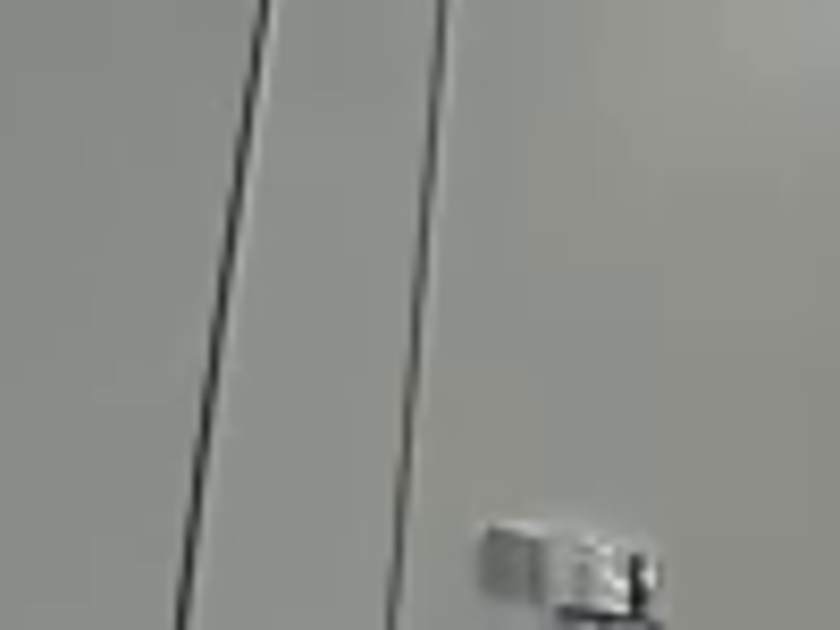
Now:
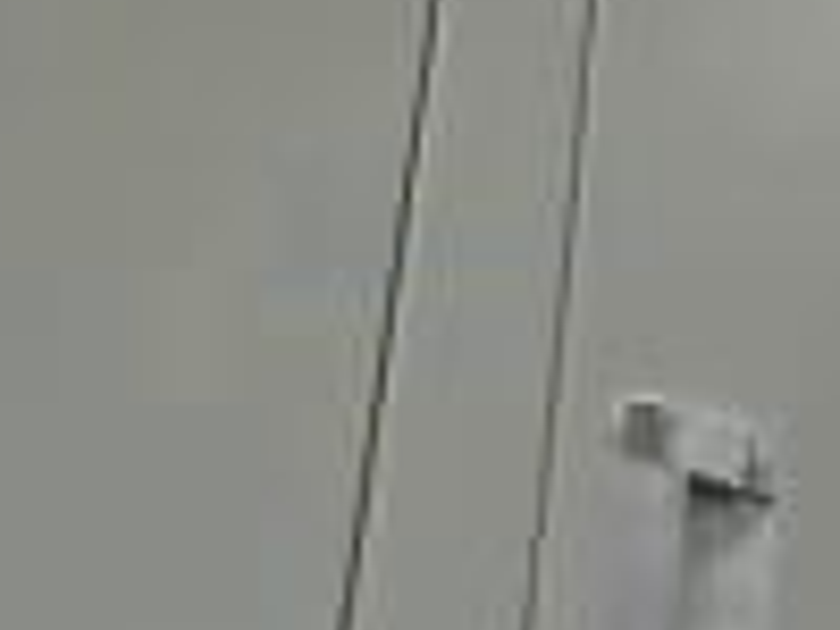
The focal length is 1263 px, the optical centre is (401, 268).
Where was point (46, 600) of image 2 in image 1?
out of view
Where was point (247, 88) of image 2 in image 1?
[41, 188]
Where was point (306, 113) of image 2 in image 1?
[110, 211]
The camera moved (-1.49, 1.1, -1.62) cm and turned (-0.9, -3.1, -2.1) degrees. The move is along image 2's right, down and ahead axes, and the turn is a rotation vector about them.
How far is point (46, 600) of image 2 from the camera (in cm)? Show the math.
Same point in image 1: out of view, so can't triangulate
Depth ≈ 14.4 cm
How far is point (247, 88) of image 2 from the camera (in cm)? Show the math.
Same point in image 1: (41, 188)
Lens distortion: small
Without the rotation = (41, 188) rotated by (0.9, 3.1, 2.1) degrees = (117, 158)
Disparity in x = 117 - 247 = -130 px
Pixels from centre = 117 - 401 = -284 px
Depth = (focal length · move right - pixels from centre · move ahead) / disparity = (1263 · (-1.49) - (-284) · (-1.62)) / (-130) = (-1881.87 - 460.08) / (-130) = -2341.95 / (-130) = 18.0 cm
